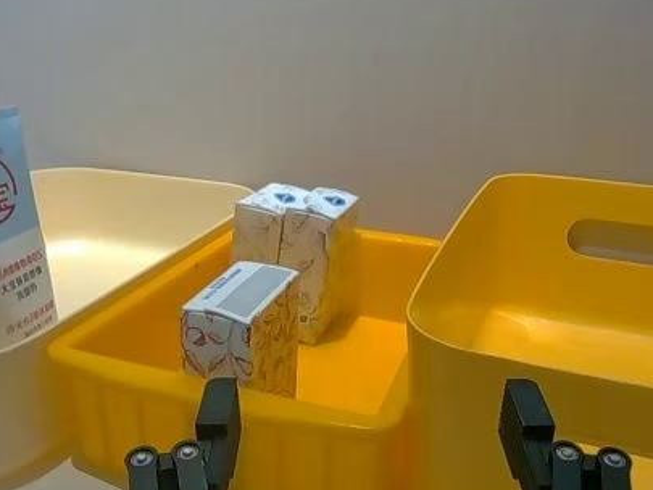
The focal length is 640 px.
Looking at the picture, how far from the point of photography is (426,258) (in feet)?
1.536

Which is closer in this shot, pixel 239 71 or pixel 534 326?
pixel 534 326

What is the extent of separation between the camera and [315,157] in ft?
1.782

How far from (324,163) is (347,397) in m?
0.218

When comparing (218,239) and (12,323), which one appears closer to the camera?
(12,323)

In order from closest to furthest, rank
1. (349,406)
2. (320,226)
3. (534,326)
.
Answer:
(349,406)
(320,226)
(534,326)

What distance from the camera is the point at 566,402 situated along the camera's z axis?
0.212 metres

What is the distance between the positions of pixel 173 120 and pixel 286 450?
39.0 centimetres

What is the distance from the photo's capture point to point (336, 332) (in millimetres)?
472

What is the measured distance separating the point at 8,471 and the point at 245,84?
13.89 inches

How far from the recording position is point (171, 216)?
603 millimetres

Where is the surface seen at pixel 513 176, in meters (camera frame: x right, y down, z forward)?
(0.141, -0.051, 0.477)

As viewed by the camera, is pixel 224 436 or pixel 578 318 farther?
pixel 578 318

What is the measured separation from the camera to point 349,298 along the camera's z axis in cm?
49.9

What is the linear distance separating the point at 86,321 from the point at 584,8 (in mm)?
378

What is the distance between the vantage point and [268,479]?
0.287 m

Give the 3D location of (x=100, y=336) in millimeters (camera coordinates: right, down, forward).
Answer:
(-120, 49, 336)

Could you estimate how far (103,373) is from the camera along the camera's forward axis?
11.47 inches

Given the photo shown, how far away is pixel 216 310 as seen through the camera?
0.277 m

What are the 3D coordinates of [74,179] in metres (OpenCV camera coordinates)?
(-0.246, -0.063, 0.624)

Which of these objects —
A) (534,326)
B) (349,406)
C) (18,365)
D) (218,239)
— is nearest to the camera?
(18,365)

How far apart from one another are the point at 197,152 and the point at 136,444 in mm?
333

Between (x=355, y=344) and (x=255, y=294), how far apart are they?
180mm
